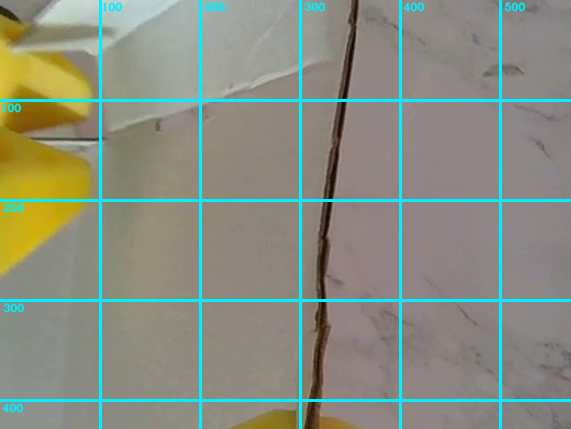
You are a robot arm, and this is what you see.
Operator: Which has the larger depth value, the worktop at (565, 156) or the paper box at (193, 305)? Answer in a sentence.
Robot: Given the worktop at (565, 156) and the paper box at (193, 305), the farther one from the lens is the paper box.
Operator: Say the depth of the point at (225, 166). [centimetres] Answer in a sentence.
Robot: Along the camera's viewing axis, the point at (225, 166) is 25.6cm out.
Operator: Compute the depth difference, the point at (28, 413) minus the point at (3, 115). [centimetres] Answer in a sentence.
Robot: With the point at (3, 115) set to zero depth, the point at (28, 413) sits at 7.3cm.
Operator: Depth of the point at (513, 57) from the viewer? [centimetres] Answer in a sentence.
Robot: The camera's distance to the point at (513, 57) comes out to 22.9cm.
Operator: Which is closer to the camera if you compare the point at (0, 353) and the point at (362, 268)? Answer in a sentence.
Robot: Depth-wise, of the point at (0, 353) and the point at (362, 268), the nearer is the point at (362, 268).
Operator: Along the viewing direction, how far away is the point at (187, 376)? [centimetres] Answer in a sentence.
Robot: In camera coordinates, the point at (187, 376) has a depth of 25.2cm.
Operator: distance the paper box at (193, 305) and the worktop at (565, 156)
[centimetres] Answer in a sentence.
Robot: In the real scene, the paper box at (193, 305) and the worktop at (565, 156) are separated by 16.2cm, point to point.
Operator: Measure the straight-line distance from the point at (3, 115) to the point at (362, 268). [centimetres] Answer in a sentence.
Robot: From the point at (3, 115) to the point at (362, 268) it is 14.4cm.
